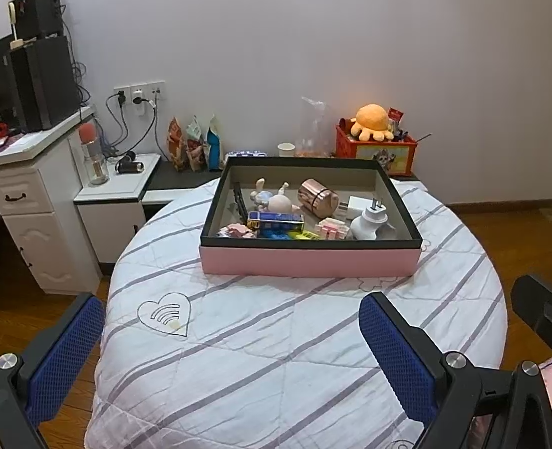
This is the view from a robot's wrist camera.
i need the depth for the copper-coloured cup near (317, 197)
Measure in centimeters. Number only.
46.9

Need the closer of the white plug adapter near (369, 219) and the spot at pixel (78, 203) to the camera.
white plug adapter near (369, 219)

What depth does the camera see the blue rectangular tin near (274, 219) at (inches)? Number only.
17.1

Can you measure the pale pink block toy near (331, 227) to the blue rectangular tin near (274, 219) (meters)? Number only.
0.081

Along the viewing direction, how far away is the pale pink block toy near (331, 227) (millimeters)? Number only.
414

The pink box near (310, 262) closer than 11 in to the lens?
No.

